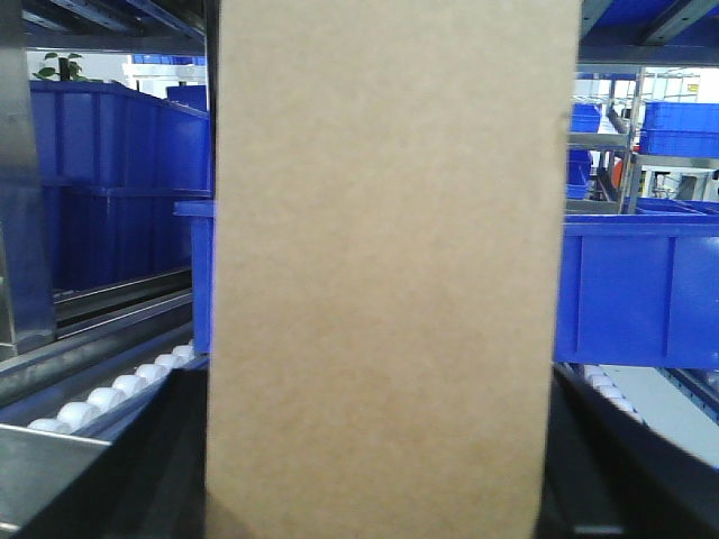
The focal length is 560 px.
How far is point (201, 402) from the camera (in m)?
0.095
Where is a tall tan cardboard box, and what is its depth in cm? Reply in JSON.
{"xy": [388, 257], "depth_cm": 7.8}
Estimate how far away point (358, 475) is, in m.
0.081
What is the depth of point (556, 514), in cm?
7.5
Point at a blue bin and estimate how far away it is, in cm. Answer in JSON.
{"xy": [639, 281], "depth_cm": 65.7}
